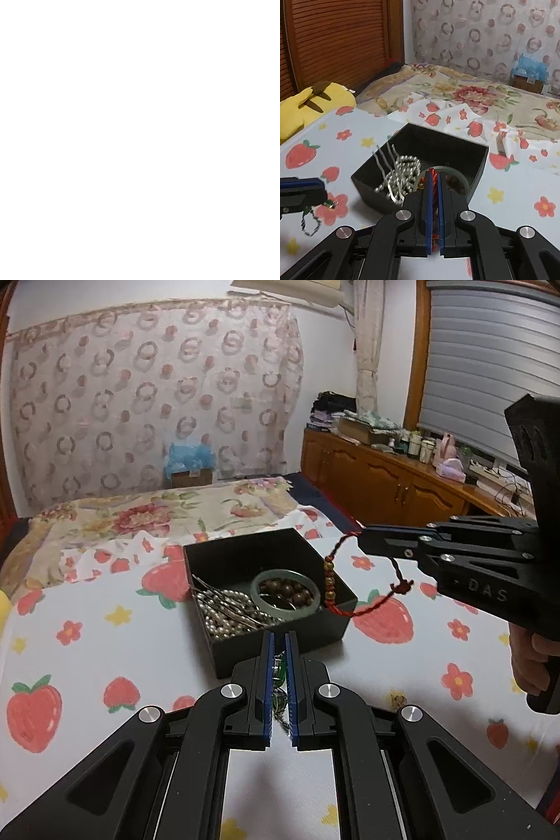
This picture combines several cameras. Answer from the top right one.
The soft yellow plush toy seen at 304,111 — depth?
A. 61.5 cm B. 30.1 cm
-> A
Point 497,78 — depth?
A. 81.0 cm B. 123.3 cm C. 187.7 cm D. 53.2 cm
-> C
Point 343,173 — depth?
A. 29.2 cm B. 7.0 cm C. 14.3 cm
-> A
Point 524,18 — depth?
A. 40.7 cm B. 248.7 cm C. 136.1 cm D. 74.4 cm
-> C
